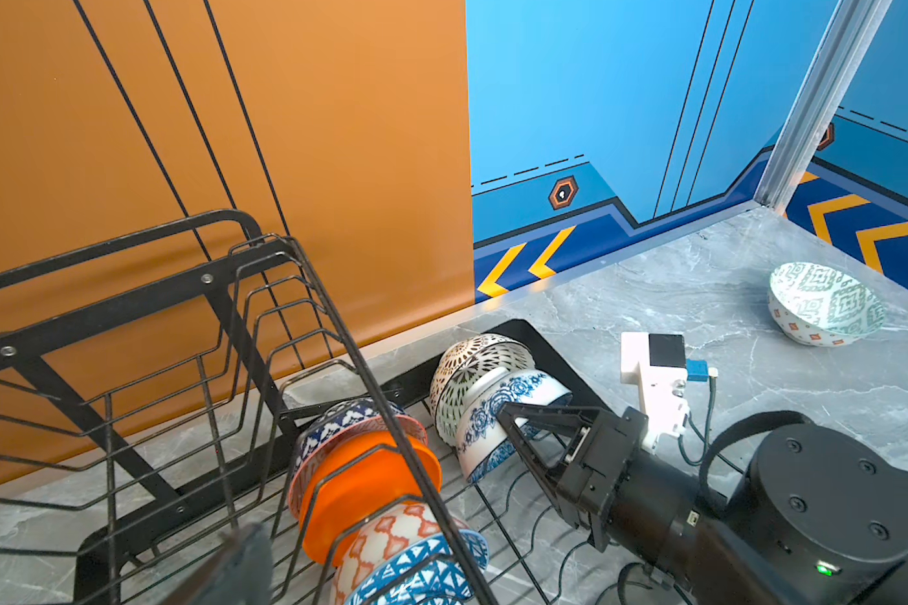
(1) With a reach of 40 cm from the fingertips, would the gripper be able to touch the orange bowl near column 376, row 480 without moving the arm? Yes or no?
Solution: Yes.
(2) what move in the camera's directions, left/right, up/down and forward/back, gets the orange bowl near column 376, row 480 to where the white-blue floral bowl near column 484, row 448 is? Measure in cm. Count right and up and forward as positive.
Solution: 8.0, 1.8, 1.4
